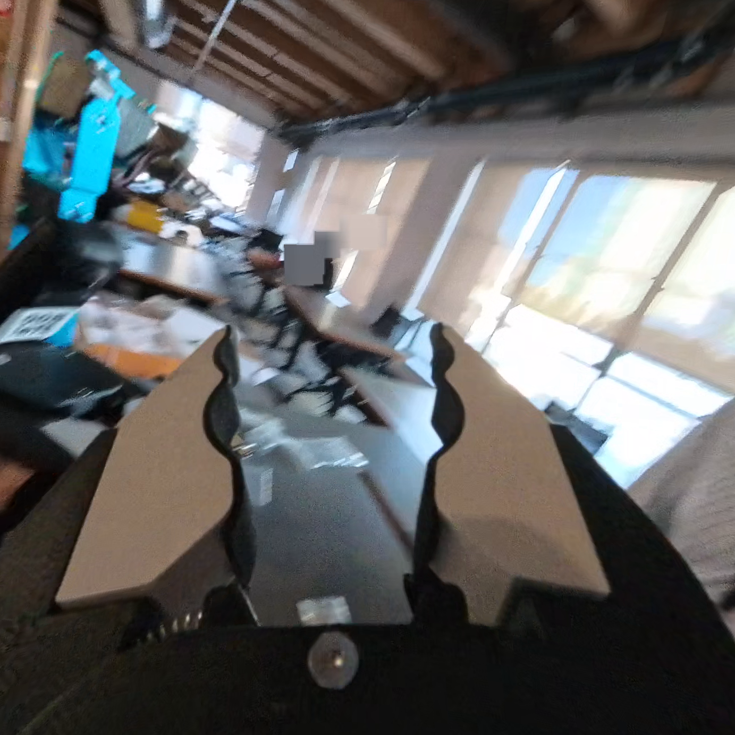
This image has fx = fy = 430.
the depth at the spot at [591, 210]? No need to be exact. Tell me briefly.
About 13 ft from the camera.
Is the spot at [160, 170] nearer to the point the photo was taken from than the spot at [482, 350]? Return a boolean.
true
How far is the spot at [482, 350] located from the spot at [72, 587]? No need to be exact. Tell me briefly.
roughly 16 ft
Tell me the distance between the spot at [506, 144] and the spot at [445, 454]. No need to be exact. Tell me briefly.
The distance is about 18 ft.
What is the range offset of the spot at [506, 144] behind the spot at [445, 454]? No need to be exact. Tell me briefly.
Estimated 15 ft.
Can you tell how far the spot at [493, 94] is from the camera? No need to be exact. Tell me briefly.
It's 13 ft away.
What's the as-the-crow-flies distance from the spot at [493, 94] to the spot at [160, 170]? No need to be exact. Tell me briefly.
Just about 14 ft.
